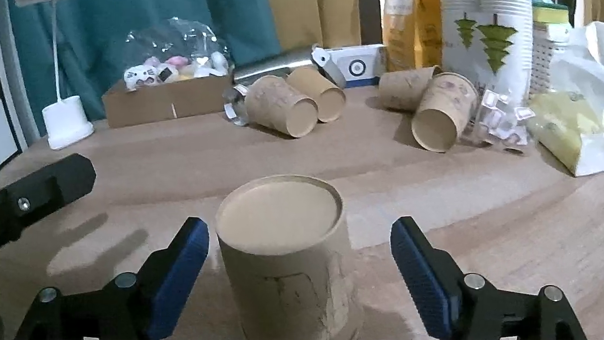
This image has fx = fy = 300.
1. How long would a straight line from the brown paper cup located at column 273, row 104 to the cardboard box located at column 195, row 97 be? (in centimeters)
It comes to 19.8 centimeters.
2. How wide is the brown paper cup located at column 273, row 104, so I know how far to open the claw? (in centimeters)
Around 5.7 centimeters across.
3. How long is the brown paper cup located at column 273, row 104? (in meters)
It comes to about 0.099 meters.
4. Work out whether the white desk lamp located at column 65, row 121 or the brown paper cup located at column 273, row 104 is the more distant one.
The white desk lamp is the more distant one.
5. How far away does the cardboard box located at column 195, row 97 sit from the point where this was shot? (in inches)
19.4 inches from the camera.
